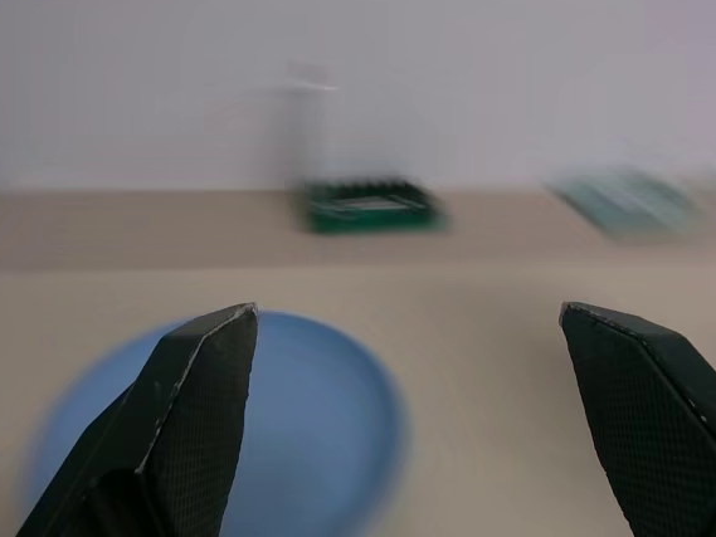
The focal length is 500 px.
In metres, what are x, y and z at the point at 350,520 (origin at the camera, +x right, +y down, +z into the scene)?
(-0.004, 0.117, 0.228)

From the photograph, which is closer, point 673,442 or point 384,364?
point 673,442

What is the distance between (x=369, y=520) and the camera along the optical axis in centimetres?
23.4

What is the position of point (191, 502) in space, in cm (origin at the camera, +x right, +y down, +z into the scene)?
(-2.2, 3.2, 6.6)

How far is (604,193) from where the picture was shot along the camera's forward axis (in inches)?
25.48

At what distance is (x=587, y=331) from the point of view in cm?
8.9

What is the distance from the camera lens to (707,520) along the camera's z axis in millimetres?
59

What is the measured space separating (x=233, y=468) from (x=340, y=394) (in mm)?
228

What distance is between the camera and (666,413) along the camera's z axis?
2.61 inches

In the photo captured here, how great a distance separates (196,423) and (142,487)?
1.3 centimetres

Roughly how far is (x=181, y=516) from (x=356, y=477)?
0.203 metres

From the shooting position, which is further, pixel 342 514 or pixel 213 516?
pixel 342 514

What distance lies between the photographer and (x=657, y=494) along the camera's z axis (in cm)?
6.8

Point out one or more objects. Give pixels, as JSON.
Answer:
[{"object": "blue plate", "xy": [315, 439]}]

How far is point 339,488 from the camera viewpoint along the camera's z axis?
24.5cm

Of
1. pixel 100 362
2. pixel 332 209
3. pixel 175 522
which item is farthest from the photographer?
pixel 332 209

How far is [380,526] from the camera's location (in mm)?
236
